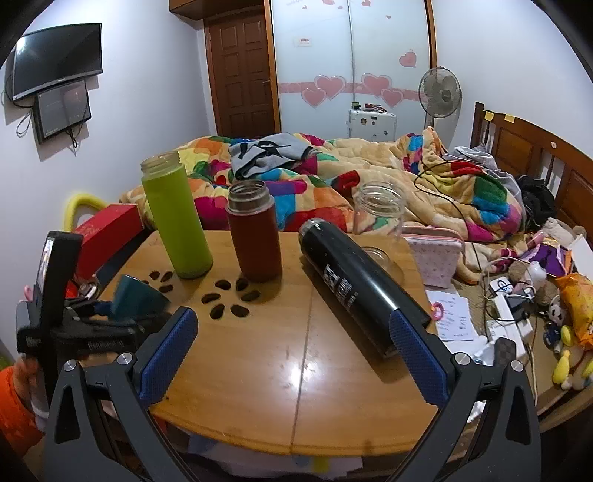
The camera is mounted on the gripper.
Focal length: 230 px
**Estimate how far from the lens the table near (296, 356) is. (in cm) Just the number.**
22.3

**Next: the spot at (461, 140) or the spot at (267, 168), which is closer to the camera?**
spot at (267, 168)

**Compute the depth of the spot at (186, 221) in camera coordinates. (in cm) Just the number.**
28.0

**What's the length of the vector from the table near (296, 356) to the spot at (252, 418)? (in cm) Just the number.**
8.3

**Does the spot at (297, 97) lie farther from the camera than the spot at (359, 380)? Answer yes or no.**
yes

**Determine whether the spot at (252, 418) is positioned at a distance of less than 40 cm from the camera. Answer yes or no.**
yes

**What's the z-distance of the spot at (195, 387) from the camera? (in cm) Just the number.**
19.1

